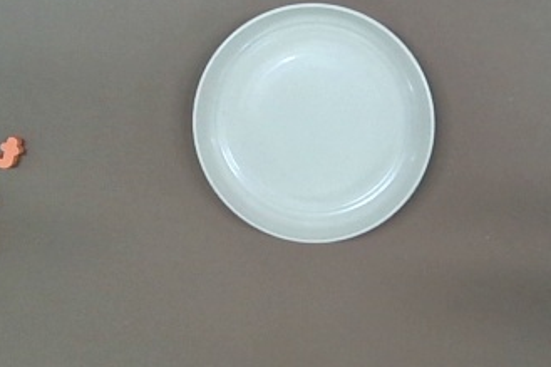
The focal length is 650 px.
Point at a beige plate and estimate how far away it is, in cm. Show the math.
Location: (315, 124)
Endpoints: (228, 38), (399, 209)
Apparent span = √((399 − 228)² + (209 − 38)²) = 242 px
True span ≈ 20.3 cm
Depth = focal length × true span ÷ apparent span = 650 × 20.3 ÷ 242 = 54.5 cm
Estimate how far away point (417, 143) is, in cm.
54.8
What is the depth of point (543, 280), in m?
0.582
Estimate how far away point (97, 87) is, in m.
0.561
